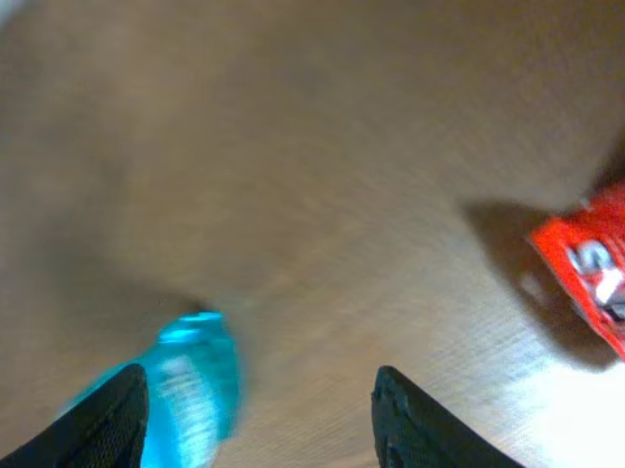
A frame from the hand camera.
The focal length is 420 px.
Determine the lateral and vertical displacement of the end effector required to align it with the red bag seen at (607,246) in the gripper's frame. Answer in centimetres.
right: 18.7; down: 2.9
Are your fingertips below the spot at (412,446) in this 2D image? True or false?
False
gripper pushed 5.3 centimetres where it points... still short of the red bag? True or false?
True
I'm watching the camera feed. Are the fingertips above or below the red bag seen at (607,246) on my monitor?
Below
